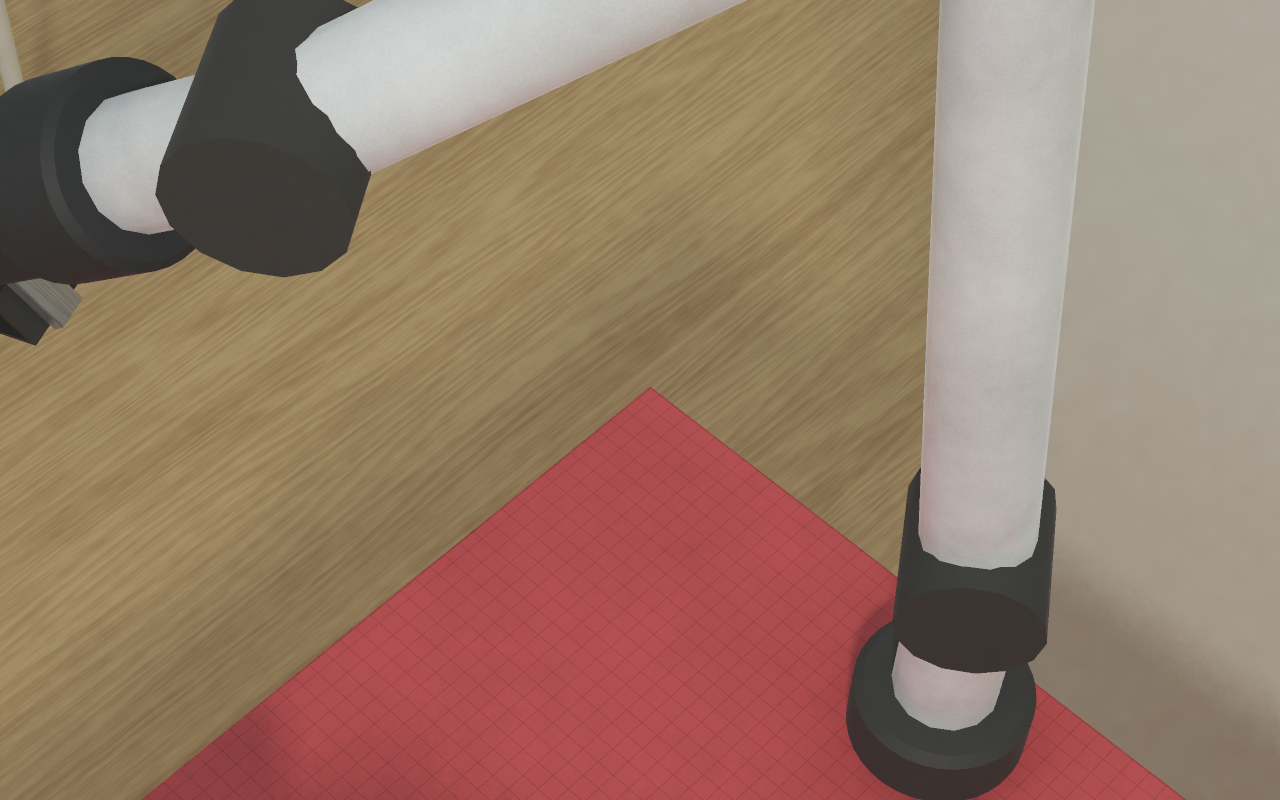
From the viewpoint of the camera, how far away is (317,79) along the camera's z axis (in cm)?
68.7

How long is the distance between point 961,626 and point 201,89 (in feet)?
1.207

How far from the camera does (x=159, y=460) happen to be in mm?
2010

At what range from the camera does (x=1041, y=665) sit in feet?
5.155

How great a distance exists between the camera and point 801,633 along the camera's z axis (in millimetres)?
1055

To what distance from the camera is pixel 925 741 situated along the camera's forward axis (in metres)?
0.985

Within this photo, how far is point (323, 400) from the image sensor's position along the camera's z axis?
2052 millimetres

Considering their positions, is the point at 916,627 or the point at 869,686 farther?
the point at 869,686

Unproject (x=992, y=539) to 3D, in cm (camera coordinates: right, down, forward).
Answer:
(12.6, 5.0, 88.3)

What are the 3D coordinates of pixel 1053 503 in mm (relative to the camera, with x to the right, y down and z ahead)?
(157, 39, 936)

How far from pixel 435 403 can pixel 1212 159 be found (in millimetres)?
978

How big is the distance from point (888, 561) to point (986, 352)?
118.3cm

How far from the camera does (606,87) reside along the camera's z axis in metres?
2.285

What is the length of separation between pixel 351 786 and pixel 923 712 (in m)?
0.233

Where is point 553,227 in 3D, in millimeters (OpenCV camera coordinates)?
(-76, -152, 2178)

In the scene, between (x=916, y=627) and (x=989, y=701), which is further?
(x=989, y=701)

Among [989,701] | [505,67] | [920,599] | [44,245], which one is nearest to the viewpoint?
[505,67]

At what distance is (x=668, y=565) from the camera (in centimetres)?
107.4

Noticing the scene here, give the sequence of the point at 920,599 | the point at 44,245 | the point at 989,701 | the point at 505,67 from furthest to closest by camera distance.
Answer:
the point at 989,701 > the point at 920,599 > the point at 44,245 > the point at 505,67

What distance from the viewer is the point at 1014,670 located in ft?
3.303

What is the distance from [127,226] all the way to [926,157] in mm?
1558

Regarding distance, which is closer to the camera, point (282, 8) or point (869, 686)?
point (282, 8)

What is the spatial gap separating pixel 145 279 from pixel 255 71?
1.472 m
